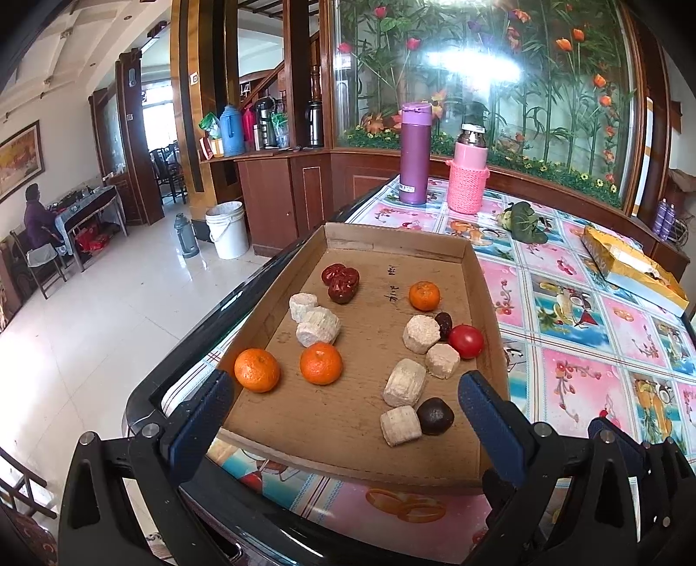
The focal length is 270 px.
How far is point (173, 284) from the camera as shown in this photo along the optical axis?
164.8cm

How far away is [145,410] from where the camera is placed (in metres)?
0.165

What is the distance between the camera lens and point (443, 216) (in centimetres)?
48.4

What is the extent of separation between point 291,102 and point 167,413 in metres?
1.650

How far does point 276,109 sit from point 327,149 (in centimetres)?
54.2

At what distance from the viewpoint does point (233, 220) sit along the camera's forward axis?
171.5 cm

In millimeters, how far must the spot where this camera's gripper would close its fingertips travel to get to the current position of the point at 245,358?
94

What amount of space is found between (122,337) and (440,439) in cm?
183.9

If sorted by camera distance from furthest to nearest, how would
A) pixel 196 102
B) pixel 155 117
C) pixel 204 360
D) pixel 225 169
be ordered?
pixel 155 117 > pixel 225 169 > pixel 196 102 > pixel 204 360

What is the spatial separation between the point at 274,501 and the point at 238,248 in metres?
1.936

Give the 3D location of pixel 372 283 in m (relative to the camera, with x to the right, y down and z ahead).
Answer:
(0.029, -0.011, 0.308)

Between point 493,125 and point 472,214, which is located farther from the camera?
point 493,125

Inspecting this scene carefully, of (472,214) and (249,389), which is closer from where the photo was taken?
(249,389)

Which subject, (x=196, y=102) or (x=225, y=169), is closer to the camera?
(x=196, y=102)

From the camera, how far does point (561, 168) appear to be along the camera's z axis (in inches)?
37.60

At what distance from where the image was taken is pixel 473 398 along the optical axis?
0.092m

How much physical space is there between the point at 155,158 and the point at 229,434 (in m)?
4.540

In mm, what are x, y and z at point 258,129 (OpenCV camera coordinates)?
(-593, -1096, 1475)

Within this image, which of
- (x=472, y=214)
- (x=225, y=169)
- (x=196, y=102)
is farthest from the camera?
(x=225, y=169)

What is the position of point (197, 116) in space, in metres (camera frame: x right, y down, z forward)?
(-1.110, -1.314, 1.430)

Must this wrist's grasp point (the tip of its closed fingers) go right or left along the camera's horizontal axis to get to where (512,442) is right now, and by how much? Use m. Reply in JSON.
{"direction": "right", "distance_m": 0.051}

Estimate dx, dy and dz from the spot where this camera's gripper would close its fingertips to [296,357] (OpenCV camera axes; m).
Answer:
(-0.044, 0.022, 0.096)

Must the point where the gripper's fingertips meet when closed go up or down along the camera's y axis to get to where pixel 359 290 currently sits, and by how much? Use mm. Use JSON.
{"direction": "up", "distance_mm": 38}

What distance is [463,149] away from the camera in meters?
0.425

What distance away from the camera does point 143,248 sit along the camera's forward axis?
7.184 ft

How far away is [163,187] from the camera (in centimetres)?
336.6

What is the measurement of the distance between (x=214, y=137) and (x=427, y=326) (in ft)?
6.320
